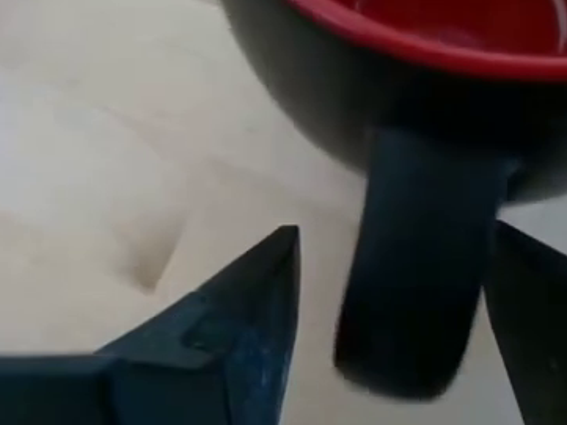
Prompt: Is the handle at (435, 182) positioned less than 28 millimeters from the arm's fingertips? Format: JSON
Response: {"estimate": false}

